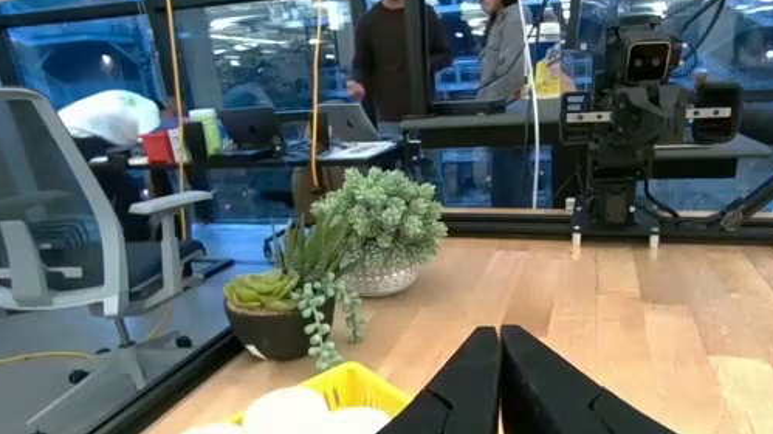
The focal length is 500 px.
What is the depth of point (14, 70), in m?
3.691
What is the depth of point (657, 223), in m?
0.717
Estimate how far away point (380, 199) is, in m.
0.532
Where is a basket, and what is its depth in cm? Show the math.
Position in the image: (347, 385)
Edges: (304, 381), (404, 394)
Size in pixels = sqrt((404 - 304)**2 + (394 - 381)**2) = 101 px
True size ~ 6.5 cm
Distance = focal length * true size / size in pixels = 500 * 6.5 / 101 = 32.2 cm
